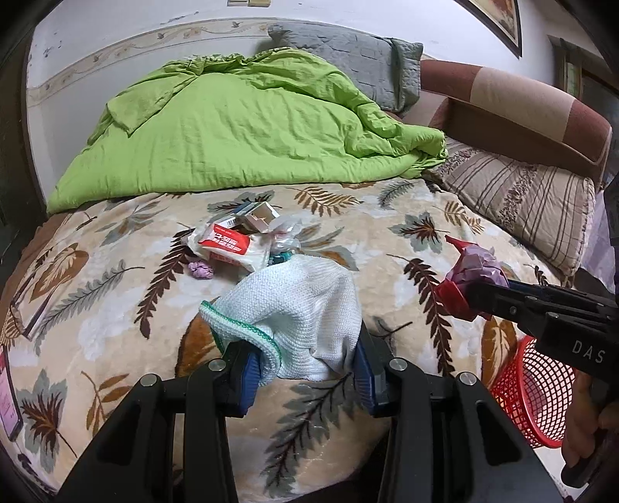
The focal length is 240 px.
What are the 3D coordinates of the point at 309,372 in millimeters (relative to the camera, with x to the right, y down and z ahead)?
(1, 49, 94)

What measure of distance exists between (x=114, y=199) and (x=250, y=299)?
24.77 inches

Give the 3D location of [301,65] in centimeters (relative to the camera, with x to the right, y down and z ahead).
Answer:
(-2.2, -64.9, 61.3)

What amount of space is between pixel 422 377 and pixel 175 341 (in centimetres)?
24.4

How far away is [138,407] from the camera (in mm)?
50

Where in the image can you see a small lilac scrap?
(201, 269)

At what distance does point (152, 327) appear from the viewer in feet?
0.746

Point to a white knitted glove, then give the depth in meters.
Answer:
[302,309], 0.091 meters

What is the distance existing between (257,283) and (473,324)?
31.2cm

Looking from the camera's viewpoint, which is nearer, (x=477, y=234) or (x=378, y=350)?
(x=378, y=350)

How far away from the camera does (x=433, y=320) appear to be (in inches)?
10.55

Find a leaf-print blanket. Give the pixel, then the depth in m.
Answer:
[115, 271], 0.283 m

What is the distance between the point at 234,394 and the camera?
0.067 meters

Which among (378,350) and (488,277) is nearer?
(378,350)

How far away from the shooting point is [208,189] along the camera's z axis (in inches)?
20.56

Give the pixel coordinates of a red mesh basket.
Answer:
(537, 394)

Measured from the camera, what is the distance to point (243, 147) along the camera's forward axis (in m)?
0.564

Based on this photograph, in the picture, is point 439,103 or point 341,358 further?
point 439,103

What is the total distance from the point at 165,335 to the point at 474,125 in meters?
1.137

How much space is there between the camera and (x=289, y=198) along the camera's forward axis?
51.2 cm

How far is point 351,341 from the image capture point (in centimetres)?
9.4

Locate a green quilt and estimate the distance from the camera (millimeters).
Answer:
(240, 124), 560 millimeters
